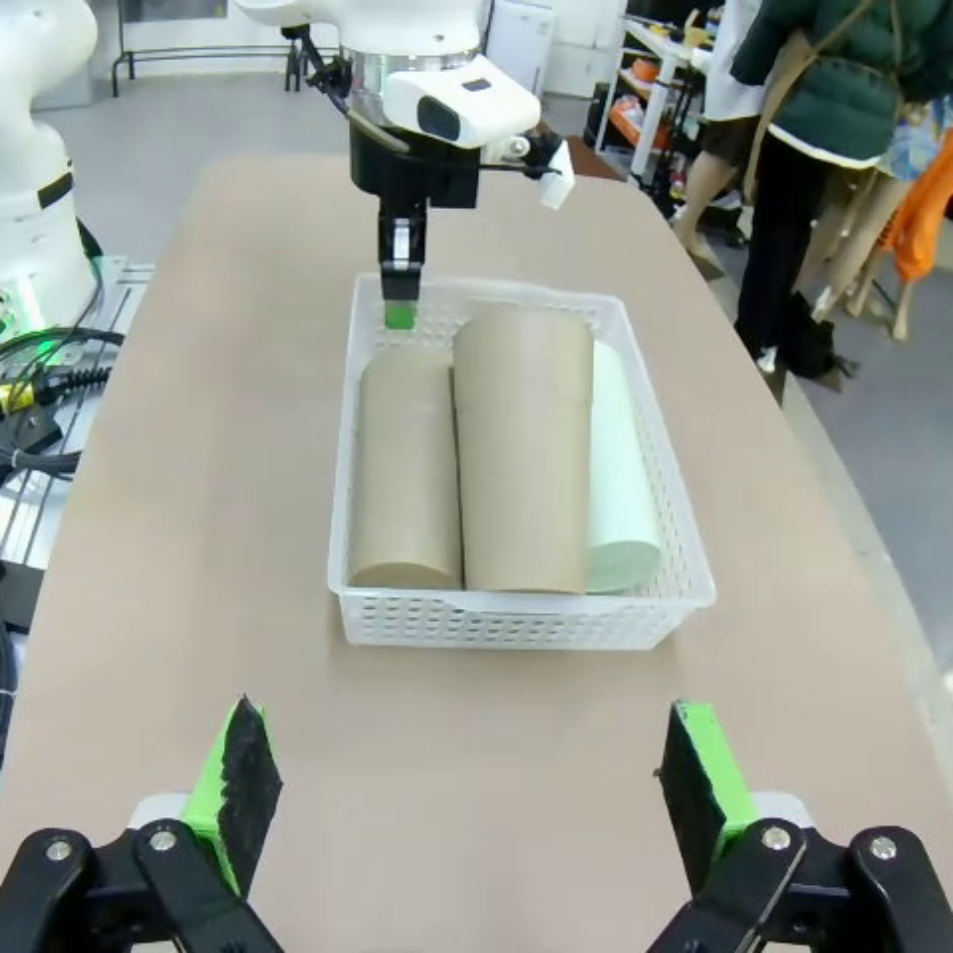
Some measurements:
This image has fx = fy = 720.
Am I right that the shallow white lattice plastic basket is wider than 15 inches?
No
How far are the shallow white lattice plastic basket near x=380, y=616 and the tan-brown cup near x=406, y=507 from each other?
2.4 inches
